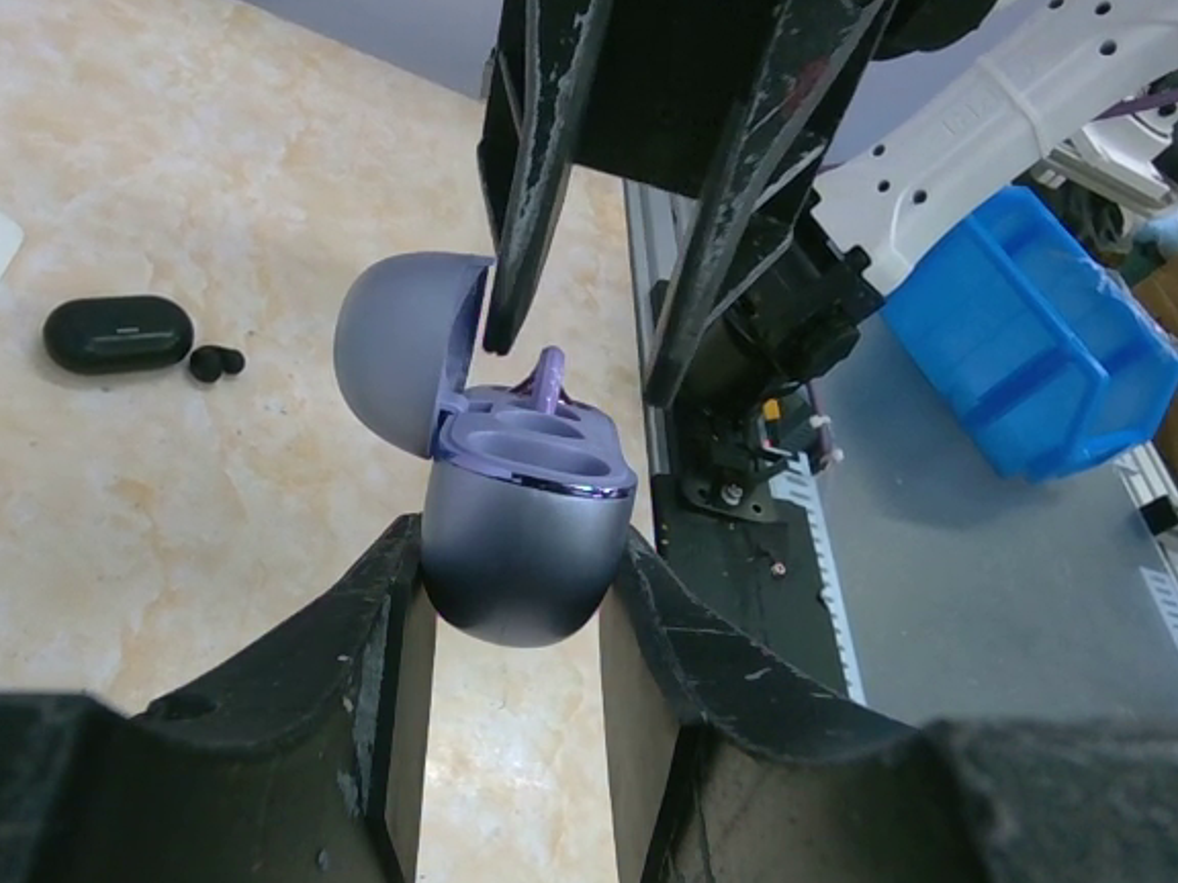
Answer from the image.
### Which one is more distant from the lens: the grey-purple charging case near <532, 483> or the blue bin near <1037, 348>?
blue bin

### How wide is the lid near <412, 303> where the fingers would close on it (m)?
0.017

### Tell me the distance between the camera and the lid near <412, 303>. I need it in m.
0.110

### Length of the straight line joining the lid near <412, 303> and the grey-purple charging case near <532, 483> (m)?
0.027

